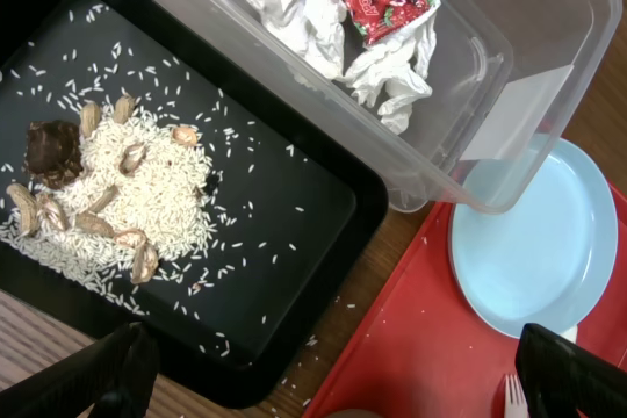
In this image, how far are the gripper's fingertips from the red tray at column 423, row 365? Tell me briefly.
Estimated at 0.263 metres.
Q: in the end effector's frame, how should the end effector translate to align with the white plastic fork? Answer in a sentence.
0.164 metres to the right and 0.236 metres down should do it.
How much space is there between your fingertips and the black tray at column 317, row 179? Tell me briefly.
Approximately 0.211 metres.
how much left or right till im lined up with the plate at column 531, row 253
Tell me briefly.
Approximately 0.183 metres to the right.
From the tips of the fingers, how far forward along the approach axis is the white plastic fork? Tell me briefly.
Estimated 0.165 metres.
